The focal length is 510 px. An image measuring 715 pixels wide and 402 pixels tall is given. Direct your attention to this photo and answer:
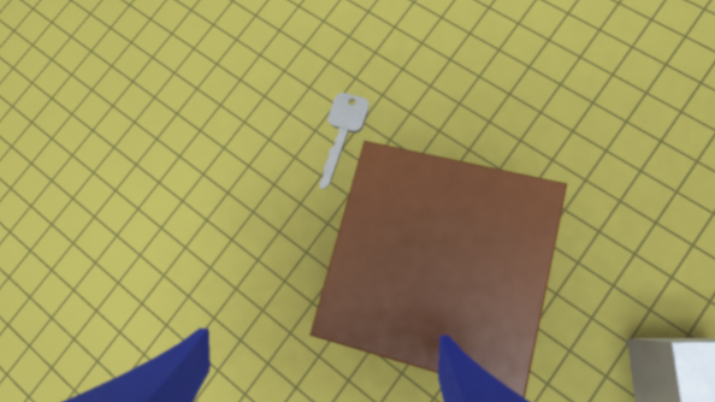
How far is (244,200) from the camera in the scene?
271mm

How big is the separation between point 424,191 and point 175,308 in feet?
0.503

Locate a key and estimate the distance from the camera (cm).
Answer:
(346, 124), 27.0 cm

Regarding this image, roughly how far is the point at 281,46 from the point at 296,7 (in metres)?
0.025

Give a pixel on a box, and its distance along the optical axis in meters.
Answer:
[441,261], 0.177 meters

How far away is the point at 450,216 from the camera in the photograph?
18.0 cm

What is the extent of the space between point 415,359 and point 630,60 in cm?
19.3

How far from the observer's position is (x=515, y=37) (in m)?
0.272

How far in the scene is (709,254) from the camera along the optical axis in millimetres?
236

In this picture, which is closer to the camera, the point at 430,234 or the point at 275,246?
the point at 430,234

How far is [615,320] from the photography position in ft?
0.771

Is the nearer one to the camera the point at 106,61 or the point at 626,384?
the point at 626,384

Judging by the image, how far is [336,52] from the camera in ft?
0.932

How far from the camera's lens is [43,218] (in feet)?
0.932

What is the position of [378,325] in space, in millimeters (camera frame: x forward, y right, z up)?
(175, 7, -42)

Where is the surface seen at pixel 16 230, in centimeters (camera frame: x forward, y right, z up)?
(28.5, -19.1, -1.7)

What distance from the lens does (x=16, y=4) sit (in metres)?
0.321

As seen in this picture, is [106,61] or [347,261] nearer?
[347,261]

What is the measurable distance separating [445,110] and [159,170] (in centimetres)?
15.9
